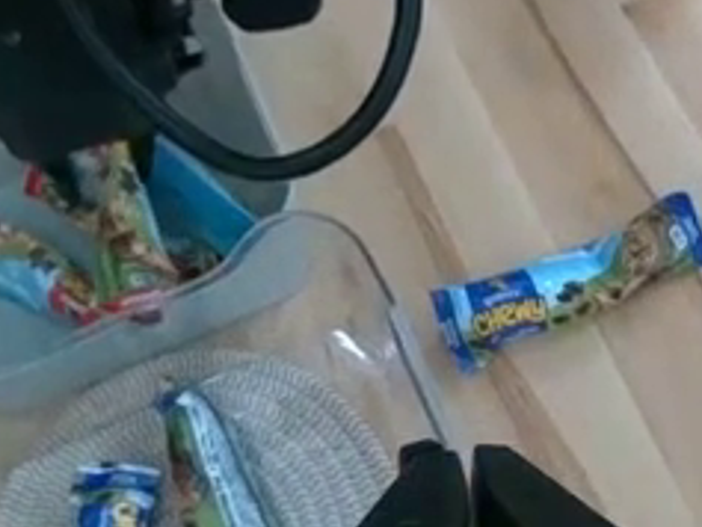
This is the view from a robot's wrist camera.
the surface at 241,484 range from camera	42 cm.
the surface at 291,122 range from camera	51 cm.
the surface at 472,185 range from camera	48 cm.
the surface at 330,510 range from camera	42 cm.
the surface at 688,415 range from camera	42 cm.
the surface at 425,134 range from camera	50 cm.
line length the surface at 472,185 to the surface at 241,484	18 cm.
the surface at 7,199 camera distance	51 cm.
